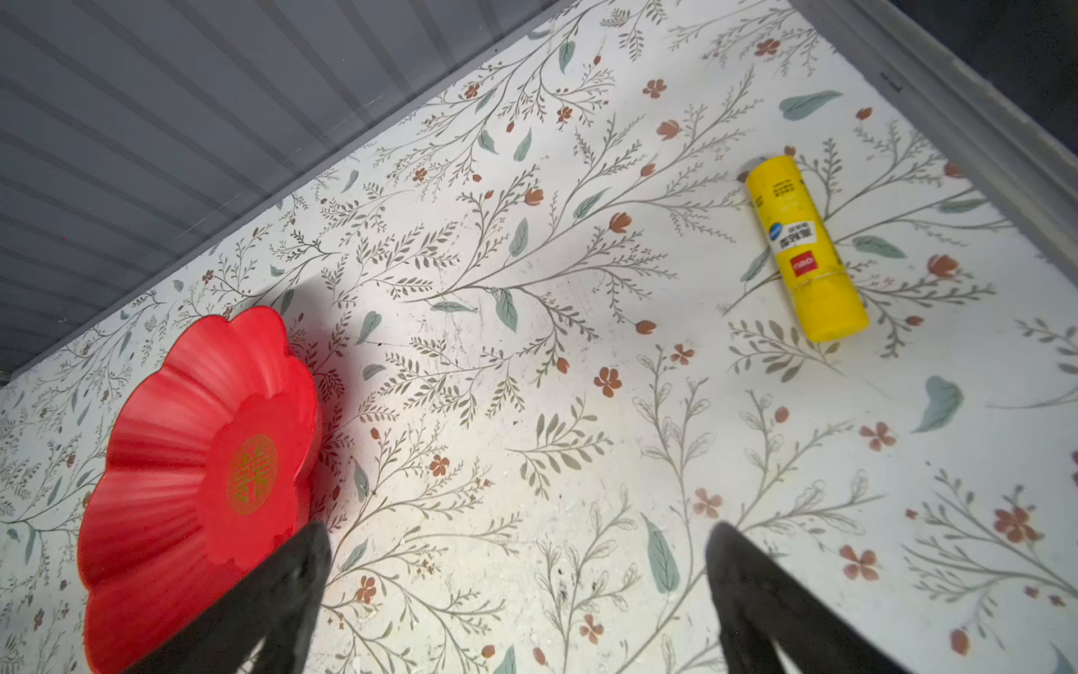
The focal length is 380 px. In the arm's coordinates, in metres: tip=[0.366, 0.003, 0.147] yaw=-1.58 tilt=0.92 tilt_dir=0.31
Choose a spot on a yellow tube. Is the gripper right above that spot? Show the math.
Yellow tube: pixel (828, 307)
Going straight down, the gripper lands at: (608, 515)
Error right in the picture ~ 0.119 m
Error up in the picture ~ 0.088 m
Picture right, in the arm's axes = (cos(yaw), sin(yaw)) = (cos(-1.58), sin(-1.58)) = (-0.009, -1.000)
Picture up, in the arm's axes = (-sin(yaw), cos(yaw)) = (1.000, -0.009)
Move = error right * picture right + error up * picture up = 0.119 * (-0.009, -1.000) + 0.088 * (1.000, -0.009) = (0.087, -0.120) m
Goal = tip + move = (0.366, 0.003) + (0.087, -0.120) = (0.453, -0.117) m
Distance to move = sqrt(0.087**2 + (-0.120)**2) = 0.148 m
Lined up (within 0.02 m)? 0.148 >= 0.02, so no
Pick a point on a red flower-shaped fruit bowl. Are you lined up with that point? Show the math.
Red flower-shaped fruit bowl: pixel (200, 499)
Going straight down, the gripper lands at: (608, 515)
Error right in the picture ~ -0.360 m
Error up in the picture ~ 0.008 m
Picture right, in the arm's axes = (cos(yaw), sin(yaw)) = (cos(-1.58), sin(-1.58)) = (-0.009, -1.000)
Picture up, in the arm's axes = (-sin(yaw), cos(yaw)) = (1.000, -0.009)
Move = error right * picture right + error up * picture up = -0.360 * (-0.009, -1.000) + 0.008 * (1.000, -0.009) = (0.011, 0.360) m
Goal = tip + move = (0.366, 0.003) + (0.011, 0.360) = (0.377, 0.363) m
Distance to move = sqrt(0.011**2 + 0.360**2) = 0.360 m
Lined up (within 0.02 m)? 0.360 >= 0.02, so no
